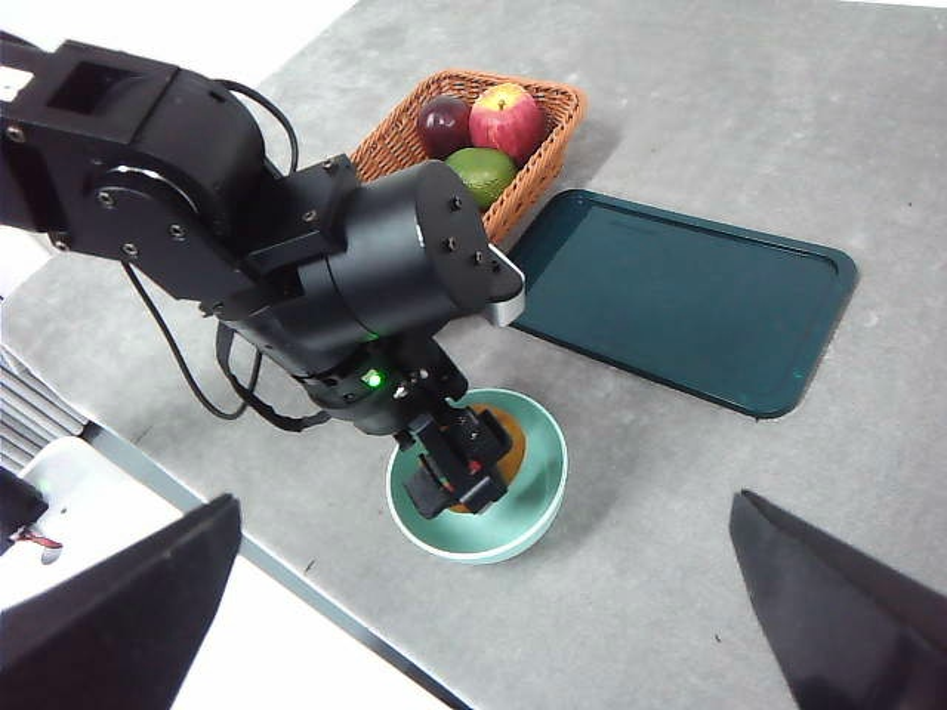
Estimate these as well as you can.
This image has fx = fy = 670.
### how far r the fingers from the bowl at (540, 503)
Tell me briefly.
319 millimetres.

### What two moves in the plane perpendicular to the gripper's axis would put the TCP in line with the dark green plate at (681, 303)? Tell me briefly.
You'd move 155 millimetres to the right and 83 millimetres down.

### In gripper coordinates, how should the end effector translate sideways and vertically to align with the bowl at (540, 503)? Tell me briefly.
You'd move 36 millimetres to the right and 176 millimetres down.

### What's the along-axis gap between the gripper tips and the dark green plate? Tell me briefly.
404 millimetres more.

